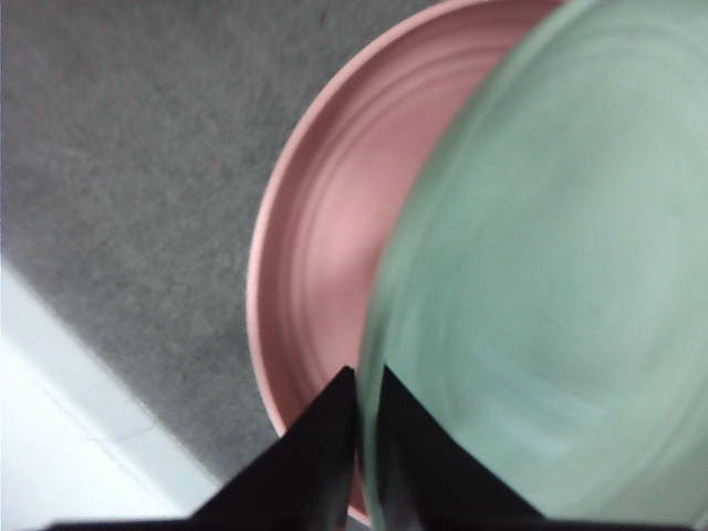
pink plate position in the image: (x=321, y=254)
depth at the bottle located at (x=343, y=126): no bottle in view
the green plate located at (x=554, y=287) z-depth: 14.2 cm
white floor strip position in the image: (x=76, y=420)
